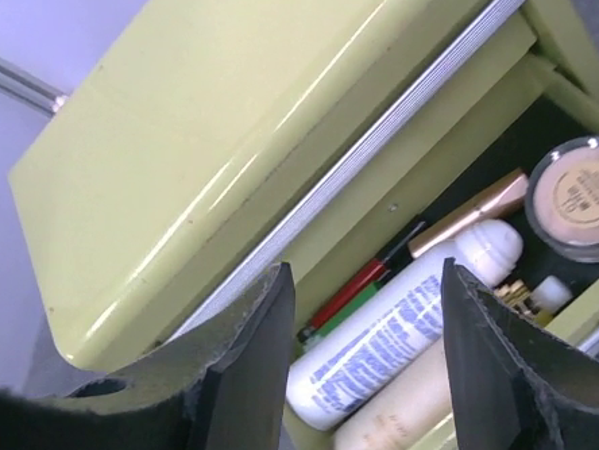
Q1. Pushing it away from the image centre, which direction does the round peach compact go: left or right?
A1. right

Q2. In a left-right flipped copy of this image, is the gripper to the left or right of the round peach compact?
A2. right

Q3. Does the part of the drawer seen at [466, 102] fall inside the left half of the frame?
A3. no

